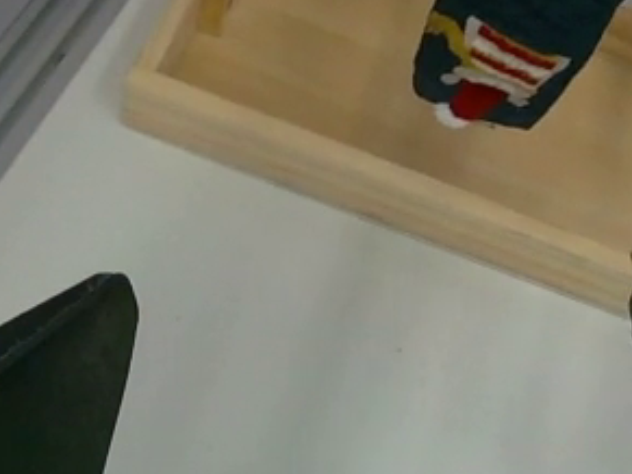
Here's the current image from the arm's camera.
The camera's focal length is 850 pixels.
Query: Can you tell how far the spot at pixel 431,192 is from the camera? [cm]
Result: 53.0
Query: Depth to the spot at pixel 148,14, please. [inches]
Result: 24.2
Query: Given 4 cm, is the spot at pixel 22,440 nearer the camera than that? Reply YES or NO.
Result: NO
